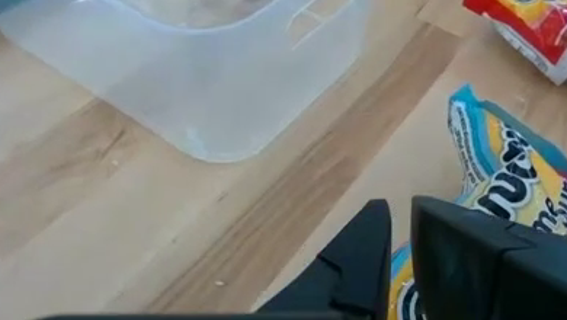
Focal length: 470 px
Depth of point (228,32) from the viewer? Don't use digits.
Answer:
sixteen centimetres
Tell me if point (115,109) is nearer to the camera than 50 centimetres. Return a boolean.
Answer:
true
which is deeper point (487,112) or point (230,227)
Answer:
point (230,227)
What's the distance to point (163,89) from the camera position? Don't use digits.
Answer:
twenty centimetres
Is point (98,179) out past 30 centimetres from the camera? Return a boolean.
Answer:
false
